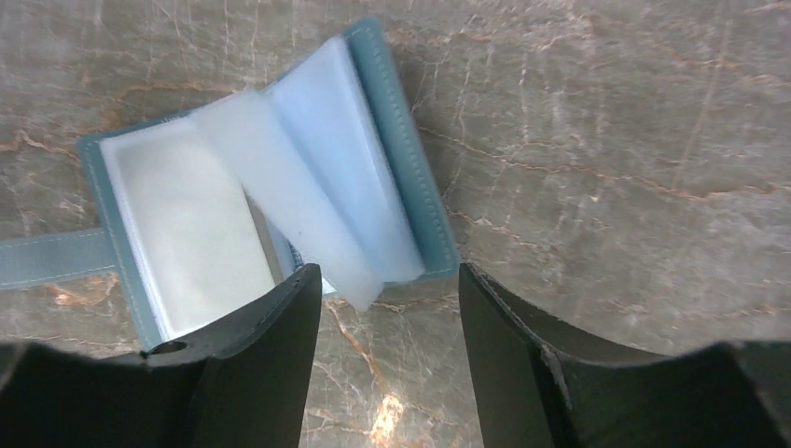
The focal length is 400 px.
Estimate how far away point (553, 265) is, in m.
0.19
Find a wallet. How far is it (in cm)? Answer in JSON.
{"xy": [272, 181], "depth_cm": 16.9}
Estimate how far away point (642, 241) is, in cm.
19.2
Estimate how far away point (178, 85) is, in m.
0.19
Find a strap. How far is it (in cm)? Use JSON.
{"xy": [48, 259], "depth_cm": 17.3}
